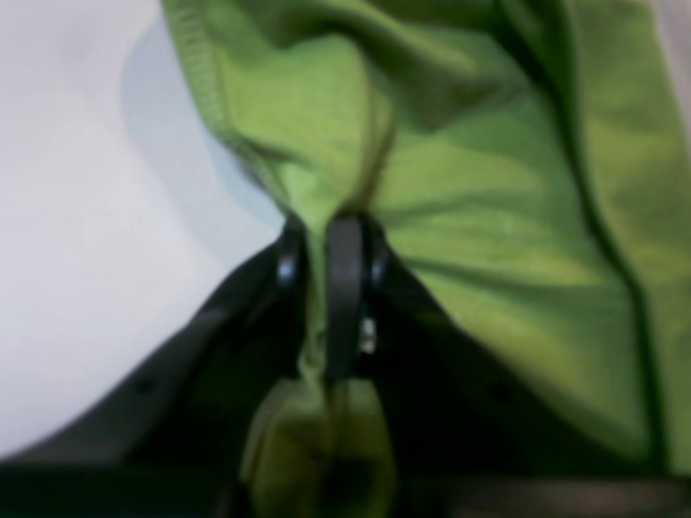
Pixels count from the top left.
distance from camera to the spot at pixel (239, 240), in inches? 4.1 in
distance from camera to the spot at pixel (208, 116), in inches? 4.0 in
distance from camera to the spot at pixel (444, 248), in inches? 5.1 in
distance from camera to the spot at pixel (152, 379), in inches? 2.3 in
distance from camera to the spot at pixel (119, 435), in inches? 1.9 in
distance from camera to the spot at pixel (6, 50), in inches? 3.3 in
